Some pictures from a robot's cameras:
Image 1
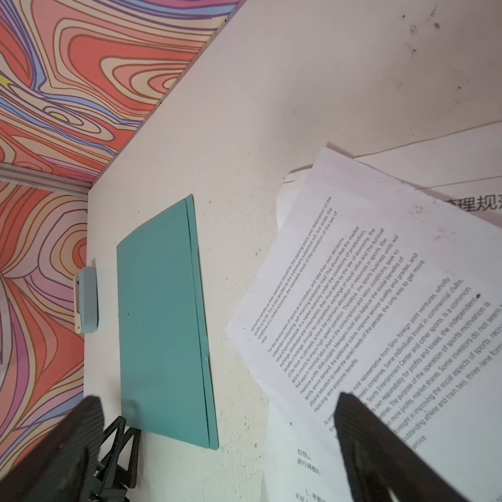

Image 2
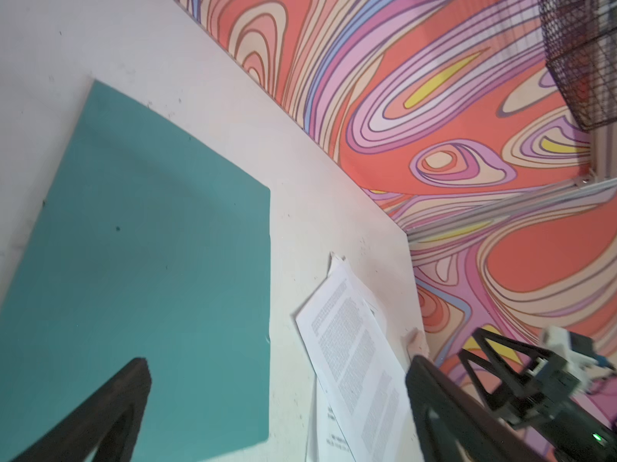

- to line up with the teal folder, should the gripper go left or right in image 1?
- Left.
